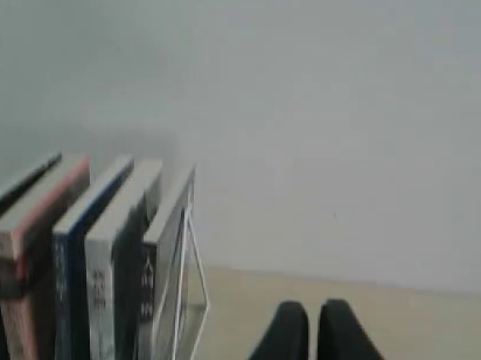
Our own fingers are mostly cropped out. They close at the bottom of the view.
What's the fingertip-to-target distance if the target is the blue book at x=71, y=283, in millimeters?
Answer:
approximately 361 mm
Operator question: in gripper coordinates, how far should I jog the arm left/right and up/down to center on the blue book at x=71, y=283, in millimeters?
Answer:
left 180 mm, down 144 mm
